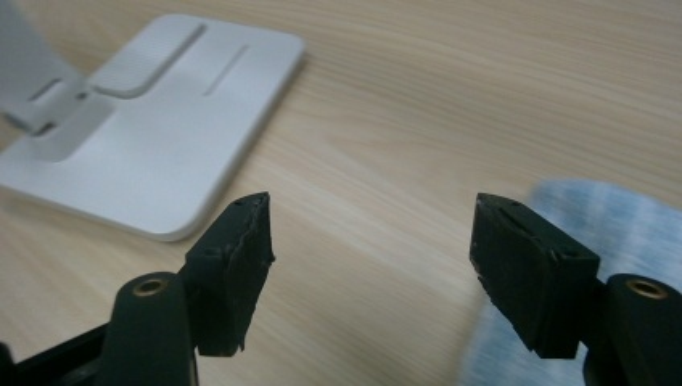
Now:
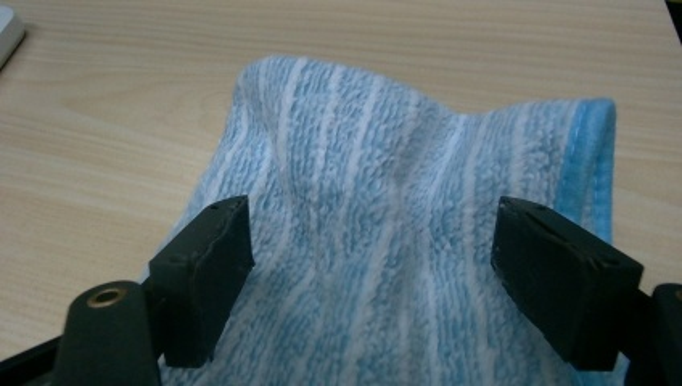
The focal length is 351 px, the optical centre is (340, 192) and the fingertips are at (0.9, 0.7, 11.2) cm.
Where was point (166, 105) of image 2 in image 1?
[423, 168]
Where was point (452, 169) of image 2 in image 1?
out of view
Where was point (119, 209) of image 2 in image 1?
[391, 264]
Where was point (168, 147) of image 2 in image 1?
[431, 212]
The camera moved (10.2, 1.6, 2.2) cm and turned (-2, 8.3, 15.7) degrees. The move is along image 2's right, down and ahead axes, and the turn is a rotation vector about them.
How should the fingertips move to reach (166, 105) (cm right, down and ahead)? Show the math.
Match in image 1: (423, 168)
Lens distortion: small
Without the rotation = (423, 168) rotated by (2, -8.3, -15.7) degrees = (361, 142)
Disparity in x = 361 - 166 = 195 px
Pixels from centre = 361 - 340 = 21 px
Depth = (focal length * move right - pixels from centre * move ahead) / disparity = (351 * 10.2 - 21 * 2.2) / 195 = (3580.2 - 46.2) / 195 = 3534 / 195 = 18.1 cm
Right of the camera = (x - centre x) * depth / focal length = (166 - 340) * 18.1 / 351 = -9.0 cm
Down from the camera = (y - centre y) * depth / focal length = (105 - 192) * 18.1 / 351 = -4.5 cm
From the fingertips = (right, down, depth) - fingertips = (-9.0, -4.5, 18.1) - (0.9, 0.7, 11.2) = (-9.9, -5.2, 6.9) cm
Between the fingers? no
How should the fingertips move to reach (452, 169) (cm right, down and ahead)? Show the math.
Match in image 1: out of view, so can't triangulate
Depth by eye: about 10.0 cm
Right of the camera = (x - centre x) * depth / focal length = (452 - 340) * 10.0 / 351 = 3.2 cm
Down from the camera = (y - centre y) * depth / focal length = (169 - 192) * 10.0 / 351 = -0.7 cm
From the fingertips = (right, down, depth) - fingertips = (3.2, -0.7, 10.0) - (0.9, 0.7, 11.2) = (2.3, -1.4, -1.2) cm
Between the fingers? maybe
